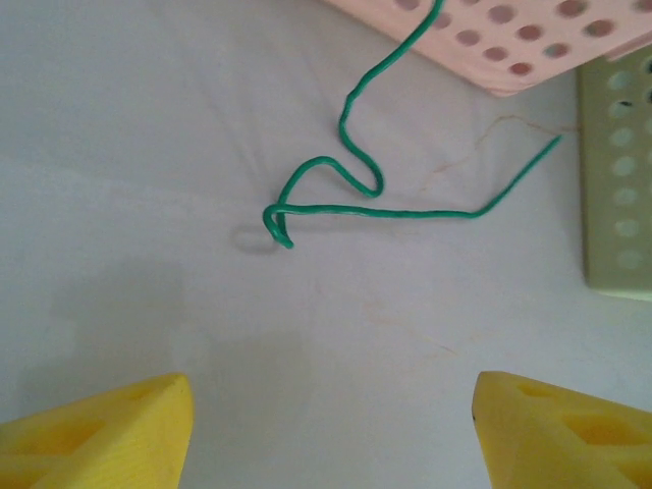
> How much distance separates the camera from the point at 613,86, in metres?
0.198
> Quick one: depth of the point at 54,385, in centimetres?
10.3
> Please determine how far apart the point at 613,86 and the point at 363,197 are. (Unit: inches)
5.9
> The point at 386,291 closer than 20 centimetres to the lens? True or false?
true
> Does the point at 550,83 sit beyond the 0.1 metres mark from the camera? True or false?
true
